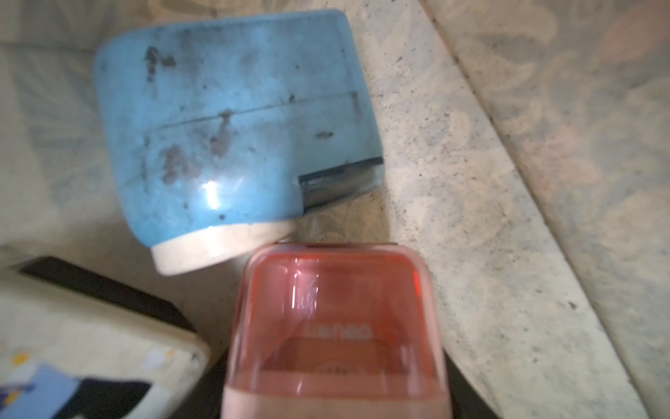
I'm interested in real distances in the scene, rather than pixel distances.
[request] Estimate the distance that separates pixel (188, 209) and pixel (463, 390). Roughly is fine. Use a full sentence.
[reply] The segment joining pixel (188, 209) and pixel (463, 390) has a length of 3 in.
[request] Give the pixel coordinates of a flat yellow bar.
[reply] I don't see the flat yellow bar anywhere in the frame.
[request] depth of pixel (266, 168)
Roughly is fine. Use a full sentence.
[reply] Along the camera's viewing axis, pixel (266, 168) is 3 in out.
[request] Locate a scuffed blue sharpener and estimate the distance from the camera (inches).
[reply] (235, 119), 3 in
